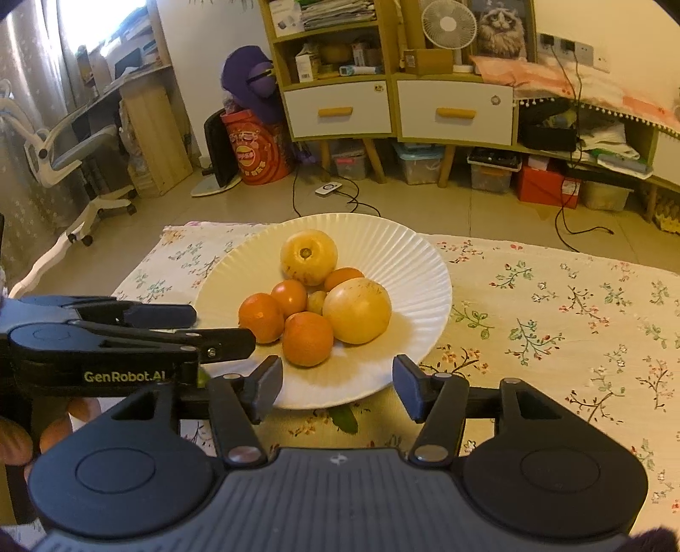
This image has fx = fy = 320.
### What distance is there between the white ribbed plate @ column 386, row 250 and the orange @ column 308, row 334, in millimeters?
121 millimeters

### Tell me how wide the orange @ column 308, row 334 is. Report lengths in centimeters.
3 centimeters

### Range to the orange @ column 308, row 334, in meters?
0.20 meters

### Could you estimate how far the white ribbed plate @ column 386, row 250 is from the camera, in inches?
11 inches

